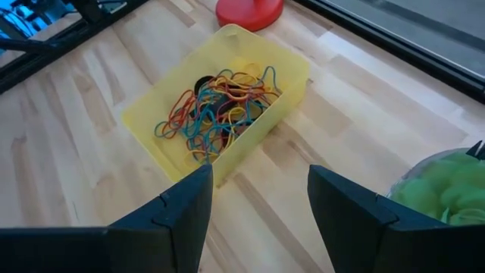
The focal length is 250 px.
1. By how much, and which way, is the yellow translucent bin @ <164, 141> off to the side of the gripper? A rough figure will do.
0.14 m to the left.
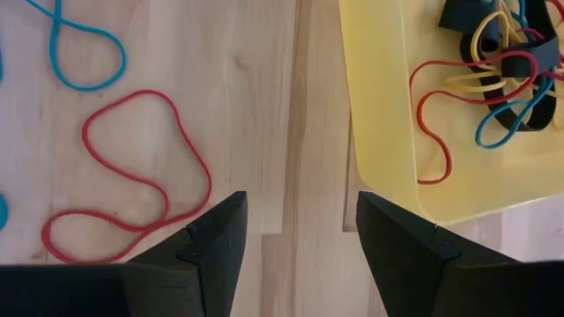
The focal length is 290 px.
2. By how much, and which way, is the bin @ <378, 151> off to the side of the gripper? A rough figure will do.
0.05 m to the right.
